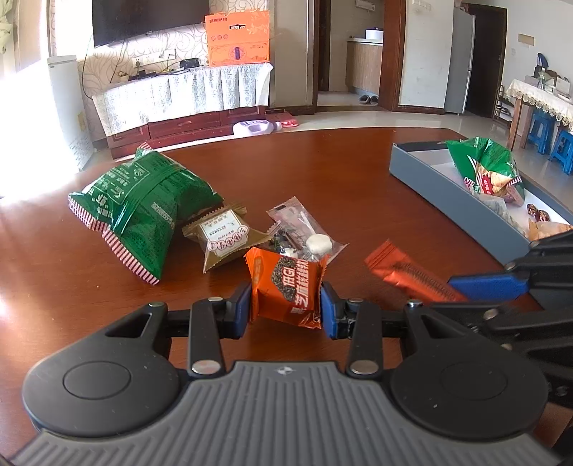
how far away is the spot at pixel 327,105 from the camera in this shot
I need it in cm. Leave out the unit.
253.3
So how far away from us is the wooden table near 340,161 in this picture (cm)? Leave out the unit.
36.9
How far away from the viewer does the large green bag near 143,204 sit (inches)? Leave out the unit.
6.7
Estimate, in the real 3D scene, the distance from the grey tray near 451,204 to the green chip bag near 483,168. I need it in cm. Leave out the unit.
9.7
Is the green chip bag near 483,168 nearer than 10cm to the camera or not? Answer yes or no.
No
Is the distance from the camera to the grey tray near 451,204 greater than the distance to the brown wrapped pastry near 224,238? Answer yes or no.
Yes
